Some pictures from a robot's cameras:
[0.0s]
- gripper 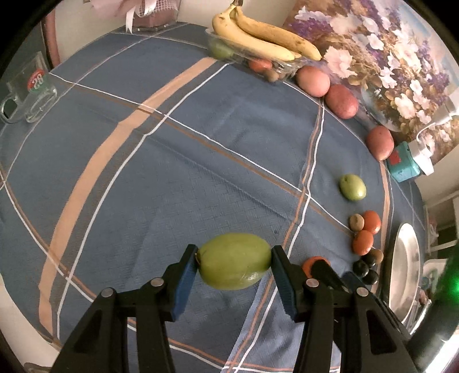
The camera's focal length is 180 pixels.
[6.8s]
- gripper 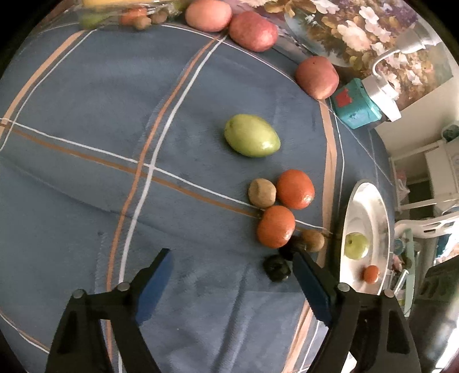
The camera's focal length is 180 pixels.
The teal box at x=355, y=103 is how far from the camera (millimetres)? about 233 mm
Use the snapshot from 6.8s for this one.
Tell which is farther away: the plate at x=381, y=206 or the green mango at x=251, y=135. the plate
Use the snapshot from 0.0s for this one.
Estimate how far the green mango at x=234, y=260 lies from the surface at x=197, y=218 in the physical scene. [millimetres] about 76 mm
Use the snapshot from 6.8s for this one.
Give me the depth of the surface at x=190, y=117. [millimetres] about 147 mm
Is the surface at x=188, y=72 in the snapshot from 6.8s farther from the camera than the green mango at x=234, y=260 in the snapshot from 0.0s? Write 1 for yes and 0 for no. 1
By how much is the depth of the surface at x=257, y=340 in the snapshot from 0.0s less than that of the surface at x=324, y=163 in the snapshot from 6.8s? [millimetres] 73 mm
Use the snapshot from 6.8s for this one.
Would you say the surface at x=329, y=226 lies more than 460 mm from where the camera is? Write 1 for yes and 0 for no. 0
